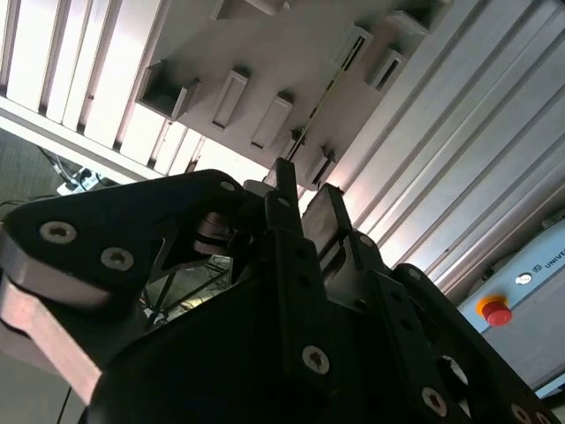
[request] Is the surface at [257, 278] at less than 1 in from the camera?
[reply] no
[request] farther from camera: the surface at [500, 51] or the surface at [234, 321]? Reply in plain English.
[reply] Farther: the surface at [500, 51]
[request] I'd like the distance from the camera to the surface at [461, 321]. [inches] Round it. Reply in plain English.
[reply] Somewhere near 4 in.
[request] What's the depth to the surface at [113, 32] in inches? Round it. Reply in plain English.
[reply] Depth: 13 in.
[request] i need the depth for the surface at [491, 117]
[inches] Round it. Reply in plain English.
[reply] Its depth is about 14 in.
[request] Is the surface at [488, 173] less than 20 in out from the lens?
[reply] yes
